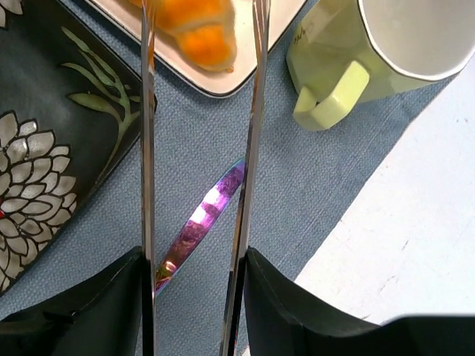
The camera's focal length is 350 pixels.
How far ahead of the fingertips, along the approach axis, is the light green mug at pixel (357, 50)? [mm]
106 mm
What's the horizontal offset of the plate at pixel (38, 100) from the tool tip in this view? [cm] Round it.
11 cm left
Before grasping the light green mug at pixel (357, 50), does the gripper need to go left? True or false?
false
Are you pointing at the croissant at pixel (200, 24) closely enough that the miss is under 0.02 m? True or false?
false
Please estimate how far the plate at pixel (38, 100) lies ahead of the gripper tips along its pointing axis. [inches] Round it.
5 in
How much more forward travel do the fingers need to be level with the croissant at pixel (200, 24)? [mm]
148 mm
